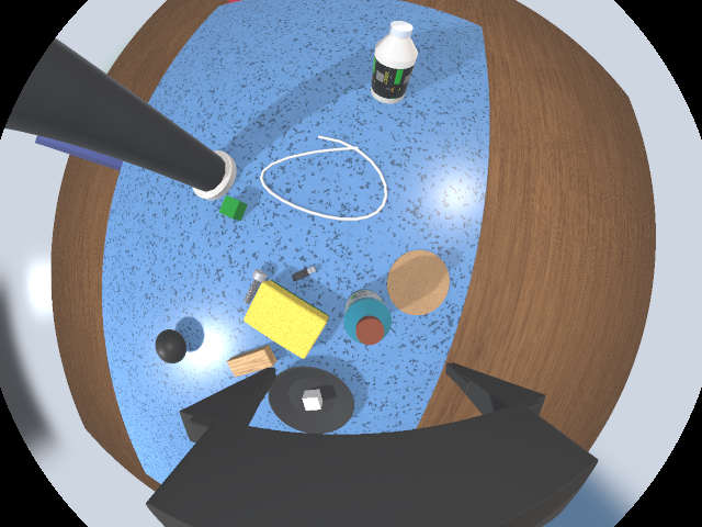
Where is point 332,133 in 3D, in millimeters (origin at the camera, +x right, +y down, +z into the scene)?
(-30, -218, 346)

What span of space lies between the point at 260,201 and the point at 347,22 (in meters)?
0.49

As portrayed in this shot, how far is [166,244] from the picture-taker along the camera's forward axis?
1.164 feet

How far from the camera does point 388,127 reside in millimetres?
345

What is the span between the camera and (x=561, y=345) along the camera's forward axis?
4.190 feet

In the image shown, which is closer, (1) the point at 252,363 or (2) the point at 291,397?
(1) the point at 252,363

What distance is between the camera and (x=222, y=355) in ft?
1.19

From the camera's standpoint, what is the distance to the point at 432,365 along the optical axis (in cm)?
35.9

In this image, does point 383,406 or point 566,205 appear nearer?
point 383,406

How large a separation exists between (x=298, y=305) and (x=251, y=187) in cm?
21.2

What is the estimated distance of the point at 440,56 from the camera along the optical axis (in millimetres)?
336

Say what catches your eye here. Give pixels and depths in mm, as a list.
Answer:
- sponge (285, 318): 320 mm
- bottle (368, 311): 256 mm
- bolt (255, 286): 340 mm
- coaster (418, 282): 350 mm
- plate (292, 403): 359 mm
- plug (303, 273): 343 mm

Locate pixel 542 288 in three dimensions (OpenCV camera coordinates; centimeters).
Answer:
(137.7, 17.8, 126.2)

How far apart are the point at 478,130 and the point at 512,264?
125.1cm

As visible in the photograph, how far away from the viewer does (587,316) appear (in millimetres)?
1267

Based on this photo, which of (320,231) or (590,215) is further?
(590,215)

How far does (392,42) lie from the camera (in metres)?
0.21

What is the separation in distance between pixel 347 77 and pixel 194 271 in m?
0.46
